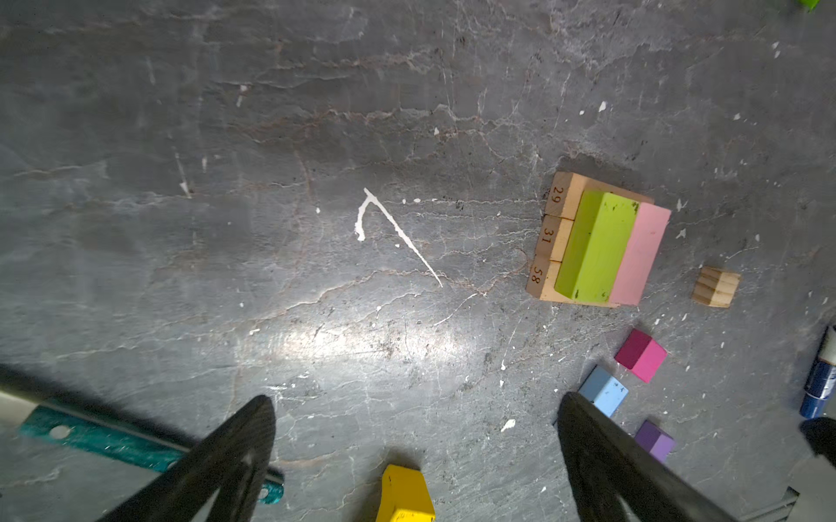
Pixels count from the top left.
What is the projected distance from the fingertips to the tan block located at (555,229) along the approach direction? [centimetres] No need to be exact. Roughly 10 centimetres.
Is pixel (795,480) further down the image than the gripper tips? Yes.
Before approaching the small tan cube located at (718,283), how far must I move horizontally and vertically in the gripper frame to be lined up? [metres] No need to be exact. 0.26 metres right, 0.05 metres down.
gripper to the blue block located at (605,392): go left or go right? Right.
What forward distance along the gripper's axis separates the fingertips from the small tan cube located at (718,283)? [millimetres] Roughly 142 millimetres.
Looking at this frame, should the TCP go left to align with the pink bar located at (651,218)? No.
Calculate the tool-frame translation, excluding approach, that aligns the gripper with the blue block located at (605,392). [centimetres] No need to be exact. 15 centimetres right, 11 centimetres down.
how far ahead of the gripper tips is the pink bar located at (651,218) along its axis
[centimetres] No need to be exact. Roughly 10 centimetres.
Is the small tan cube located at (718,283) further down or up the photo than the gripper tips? Up.
